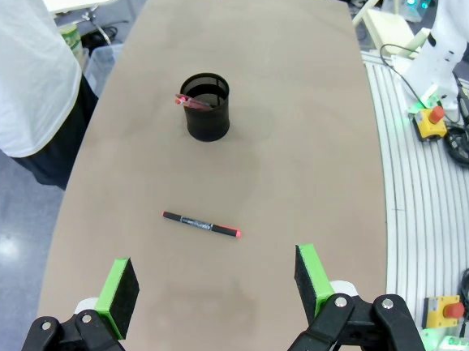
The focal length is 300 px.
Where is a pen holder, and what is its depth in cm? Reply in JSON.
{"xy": [208, 126], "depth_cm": 50.6}
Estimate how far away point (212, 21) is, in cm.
69.4
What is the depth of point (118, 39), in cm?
198.6
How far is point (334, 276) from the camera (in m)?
0.439
